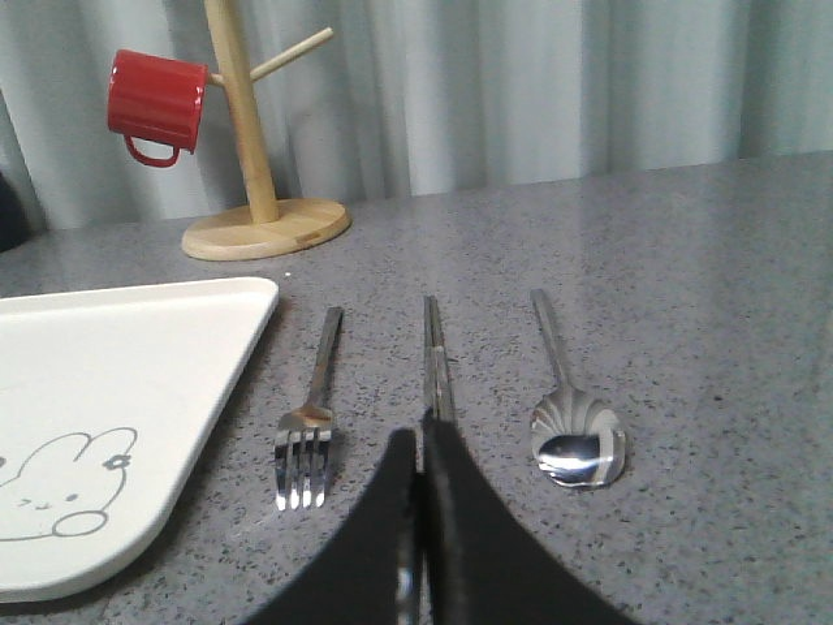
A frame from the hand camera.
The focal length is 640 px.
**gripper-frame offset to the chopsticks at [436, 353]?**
Right by 9 mm, down by 79 mm and forward by 216 mm.

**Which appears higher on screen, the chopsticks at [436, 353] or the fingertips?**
The chopsticks at [436, 353].

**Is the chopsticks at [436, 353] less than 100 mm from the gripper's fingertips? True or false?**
False.

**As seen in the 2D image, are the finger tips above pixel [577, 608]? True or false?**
True.

